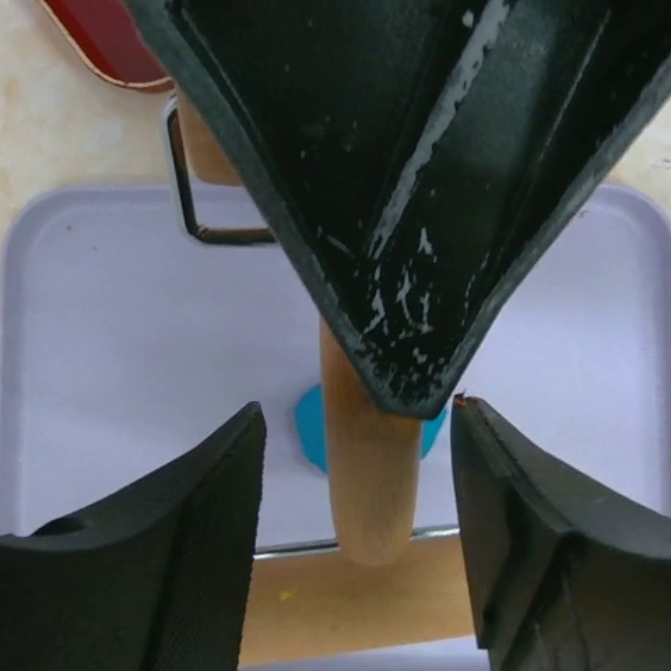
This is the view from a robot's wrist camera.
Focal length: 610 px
TCP lateral offset to the wooden roller at (x=371, y=436) - 0.001 m right.
